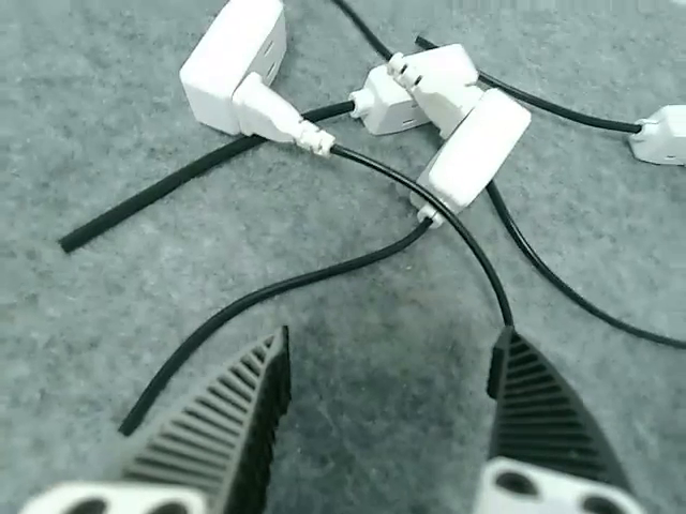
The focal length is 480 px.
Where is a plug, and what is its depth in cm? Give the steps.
Pixel: (273, 116)
Opposite edges: (235, 91), (305, 149)
Size in pixels = √((305 - 235)² + (149 - 91)²) = 91 px
Real size ≈ 3.2 cm
Depth = focal length × real size / size in pixels = 480 × 3.2 / 91 = 16.9 cm
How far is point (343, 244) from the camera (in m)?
0.190
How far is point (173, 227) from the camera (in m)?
0.174
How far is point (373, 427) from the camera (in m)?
0.163
